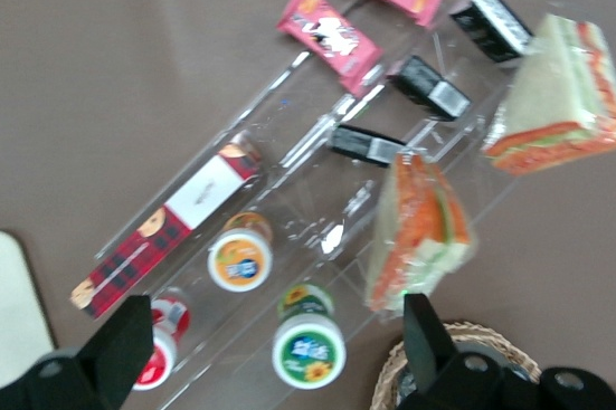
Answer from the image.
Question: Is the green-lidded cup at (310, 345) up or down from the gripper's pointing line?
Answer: down

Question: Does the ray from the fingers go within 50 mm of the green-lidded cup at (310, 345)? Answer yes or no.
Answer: no

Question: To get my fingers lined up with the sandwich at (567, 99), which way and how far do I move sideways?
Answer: right 197 mm

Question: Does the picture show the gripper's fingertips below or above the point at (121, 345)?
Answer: above

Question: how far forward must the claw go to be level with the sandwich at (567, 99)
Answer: 168 mm

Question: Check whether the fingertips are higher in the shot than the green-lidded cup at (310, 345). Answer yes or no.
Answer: yes

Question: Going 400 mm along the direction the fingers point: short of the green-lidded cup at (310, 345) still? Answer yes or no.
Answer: no

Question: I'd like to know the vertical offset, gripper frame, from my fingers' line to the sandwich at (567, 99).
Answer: up 69 mm

